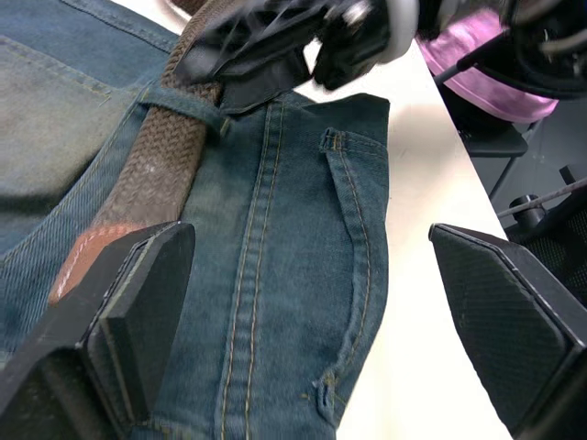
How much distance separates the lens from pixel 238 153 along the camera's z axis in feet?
0.723

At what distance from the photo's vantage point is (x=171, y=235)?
0.264 ft

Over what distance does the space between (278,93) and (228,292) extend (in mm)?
118

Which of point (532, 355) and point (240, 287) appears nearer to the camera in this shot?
point (532, 355)

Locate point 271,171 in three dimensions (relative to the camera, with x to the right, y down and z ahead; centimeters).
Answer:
(-1.3, -2.8, 21.7)

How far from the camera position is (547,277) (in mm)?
68

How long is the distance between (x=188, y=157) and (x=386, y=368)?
14.7 centimetres

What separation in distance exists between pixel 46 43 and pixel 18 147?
106mm

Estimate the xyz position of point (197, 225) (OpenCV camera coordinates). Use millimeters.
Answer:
(-49, 3, 185)

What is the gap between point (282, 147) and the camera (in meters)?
0.230

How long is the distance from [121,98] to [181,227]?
0.182 m

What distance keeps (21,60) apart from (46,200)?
0.124 metres

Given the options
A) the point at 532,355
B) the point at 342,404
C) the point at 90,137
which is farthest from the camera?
the point at 90,137

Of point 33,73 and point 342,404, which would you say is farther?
point 33,73

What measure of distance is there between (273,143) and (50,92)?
142 mm

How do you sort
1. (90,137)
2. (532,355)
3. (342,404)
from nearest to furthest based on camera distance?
(532,355)
(342,404)
(90,137)

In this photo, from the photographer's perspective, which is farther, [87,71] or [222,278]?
[87,71]

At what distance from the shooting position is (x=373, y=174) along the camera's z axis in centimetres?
23.1

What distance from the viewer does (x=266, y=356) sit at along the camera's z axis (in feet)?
0.501

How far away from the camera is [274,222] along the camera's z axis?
7.64 inches

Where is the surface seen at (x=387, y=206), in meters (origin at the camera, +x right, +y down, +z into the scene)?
(0.059, -0.008, 0.229)

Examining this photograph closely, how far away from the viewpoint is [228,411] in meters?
0.137

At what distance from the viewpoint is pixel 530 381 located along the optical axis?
2.51 inches
